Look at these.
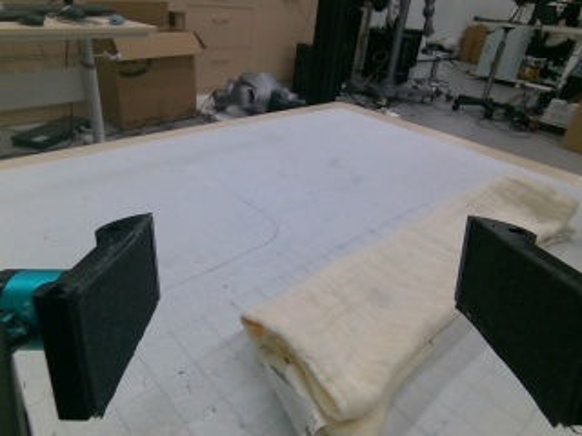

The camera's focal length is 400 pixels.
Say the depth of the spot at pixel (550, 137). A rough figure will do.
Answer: 311 cm
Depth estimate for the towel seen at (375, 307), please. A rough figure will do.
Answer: 22 cm
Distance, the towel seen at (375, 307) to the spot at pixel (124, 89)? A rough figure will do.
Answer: 234 cm
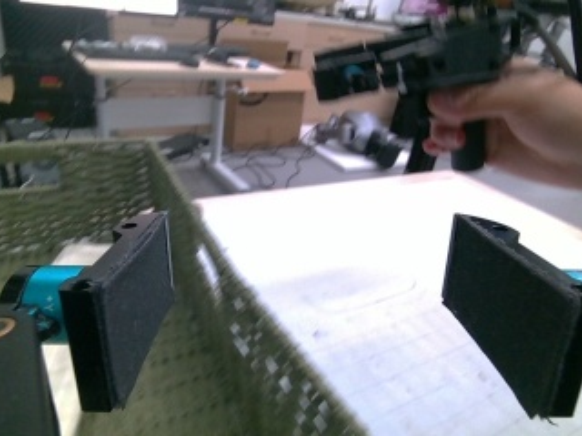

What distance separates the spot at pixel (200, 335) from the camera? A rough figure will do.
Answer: 33 cm
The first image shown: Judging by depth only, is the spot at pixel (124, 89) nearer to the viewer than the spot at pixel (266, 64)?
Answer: Yep
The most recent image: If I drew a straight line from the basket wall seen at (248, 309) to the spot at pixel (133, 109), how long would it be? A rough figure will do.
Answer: 185 cm
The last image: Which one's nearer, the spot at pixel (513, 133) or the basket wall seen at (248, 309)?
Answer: The basket wall seen at (248, 309)
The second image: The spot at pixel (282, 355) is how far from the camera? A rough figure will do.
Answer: 20 cm
